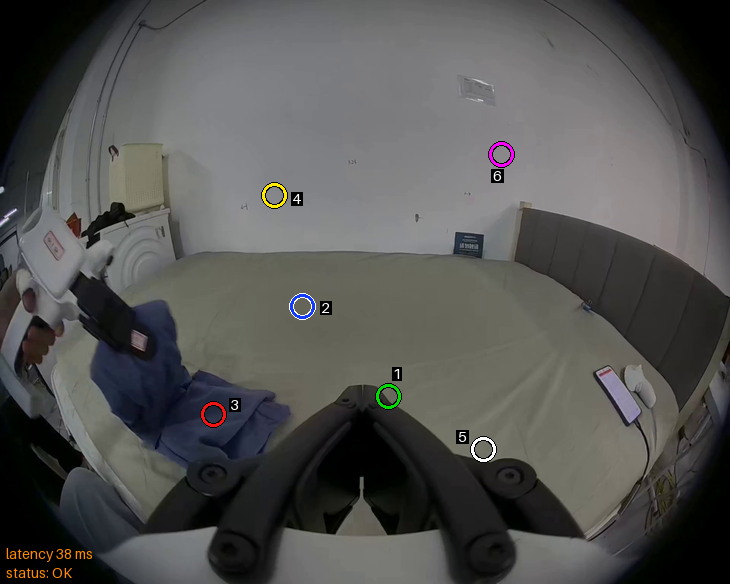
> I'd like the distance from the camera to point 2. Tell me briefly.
About 55.1 centimetres from the camera.
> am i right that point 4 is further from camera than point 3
Yes
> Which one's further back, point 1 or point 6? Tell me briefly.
Point 6 is farther.
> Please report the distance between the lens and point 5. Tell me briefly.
It's about 21.0 centimetres away.
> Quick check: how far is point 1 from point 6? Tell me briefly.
About 128.0 centimetres, straight-line.
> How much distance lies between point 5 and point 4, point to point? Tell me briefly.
Straight line: 129.9 centimetres.
